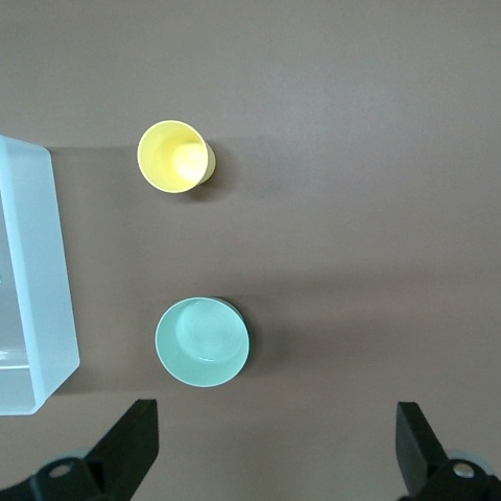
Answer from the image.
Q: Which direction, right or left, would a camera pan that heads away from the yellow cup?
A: right
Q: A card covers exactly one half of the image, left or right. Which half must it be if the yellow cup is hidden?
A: left
